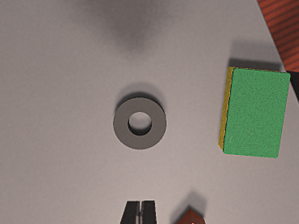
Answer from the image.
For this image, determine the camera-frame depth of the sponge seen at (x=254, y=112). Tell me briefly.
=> Estimated at 37.4 centimeters.
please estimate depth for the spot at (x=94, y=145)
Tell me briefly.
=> About 42.6 centimeters from the camera.
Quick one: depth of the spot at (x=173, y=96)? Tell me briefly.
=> 40.9 centimeters, roughly.
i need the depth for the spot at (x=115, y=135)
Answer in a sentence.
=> That's 42.2 centimeters.
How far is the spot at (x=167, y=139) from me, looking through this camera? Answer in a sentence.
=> It's 42.1 centimeters away.
